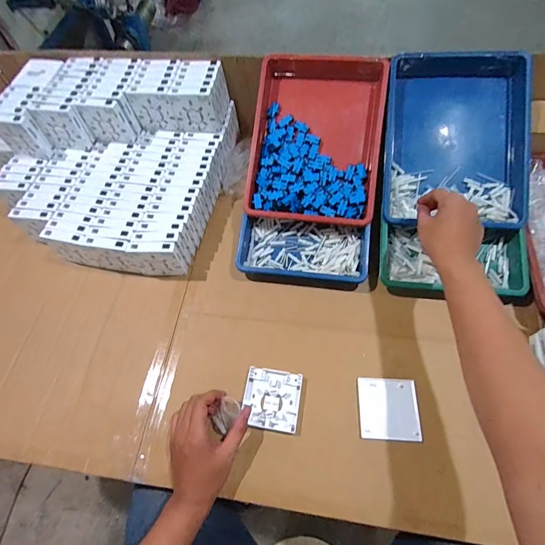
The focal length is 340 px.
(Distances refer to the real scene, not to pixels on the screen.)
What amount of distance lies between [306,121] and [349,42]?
207.7 cm

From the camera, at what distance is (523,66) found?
590 millimetres

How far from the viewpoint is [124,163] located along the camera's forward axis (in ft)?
2.27

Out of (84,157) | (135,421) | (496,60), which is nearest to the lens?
(135,421)

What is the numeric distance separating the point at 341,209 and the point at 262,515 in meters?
0.98

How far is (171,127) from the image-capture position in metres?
0.72

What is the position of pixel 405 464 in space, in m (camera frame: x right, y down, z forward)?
(0.186, 0.269, 0.475)

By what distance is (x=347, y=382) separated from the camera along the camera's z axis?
0.53 metres

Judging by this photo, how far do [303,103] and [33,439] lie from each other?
75.7 centimetres

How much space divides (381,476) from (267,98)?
26.66 inches

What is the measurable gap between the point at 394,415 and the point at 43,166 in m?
0.81

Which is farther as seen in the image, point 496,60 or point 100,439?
point 496,60

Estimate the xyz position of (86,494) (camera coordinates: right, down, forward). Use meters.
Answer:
(-0.612, 0.730, 1.115)

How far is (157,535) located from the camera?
0.40 meters

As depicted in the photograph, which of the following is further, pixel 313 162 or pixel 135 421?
pixel 313 162

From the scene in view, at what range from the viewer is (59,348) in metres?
0.60

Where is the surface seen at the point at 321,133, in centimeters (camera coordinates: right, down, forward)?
(9.6, -27.3, 66.6)

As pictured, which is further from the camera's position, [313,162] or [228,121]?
[228,121]

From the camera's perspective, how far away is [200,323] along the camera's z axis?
0.61 m

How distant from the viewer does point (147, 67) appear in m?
0.70

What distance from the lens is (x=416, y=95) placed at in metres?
0.63

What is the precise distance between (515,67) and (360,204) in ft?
1.20

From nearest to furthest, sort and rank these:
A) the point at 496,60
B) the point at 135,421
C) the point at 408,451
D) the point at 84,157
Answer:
1. the point at 408,451
2. the point at 135,421
3. the point at 496,60
4. the point at 84,157
